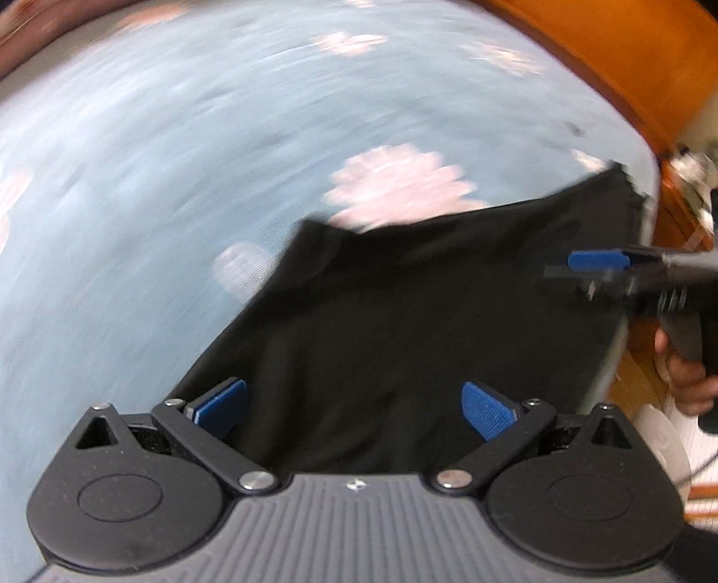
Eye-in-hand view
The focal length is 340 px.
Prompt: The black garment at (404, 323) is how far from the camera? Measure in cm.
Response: Its depth is about 21.9 cm.

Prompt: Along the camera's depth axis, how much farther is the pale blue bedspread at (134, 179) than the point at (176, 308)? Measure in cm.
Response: 4.6 cm behind.

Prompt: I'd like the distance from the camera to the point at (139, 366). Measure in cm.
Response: Close to 17.0 cm.

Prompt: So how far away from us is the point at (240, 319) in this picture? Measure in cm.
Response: The point at (240, 319) sits about 19.7 cm away.

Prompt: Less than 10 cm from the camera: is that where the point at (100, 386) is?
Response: no

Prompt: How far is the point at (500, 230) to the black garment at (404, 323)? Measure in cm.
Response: They're about 12.7 cm apart.

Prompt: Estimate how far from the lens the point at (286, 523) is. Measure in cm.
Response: Maybe 4.7 cm.

